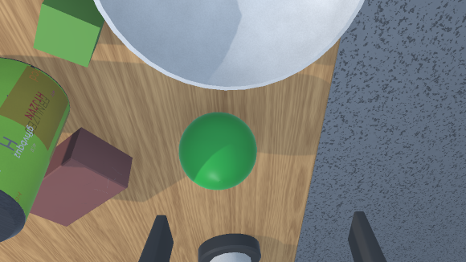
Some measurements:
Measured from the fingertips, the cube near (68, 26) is 0.162 m away.
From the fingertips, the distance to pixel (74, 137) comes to 0.214 m.
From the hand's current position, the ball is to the left.
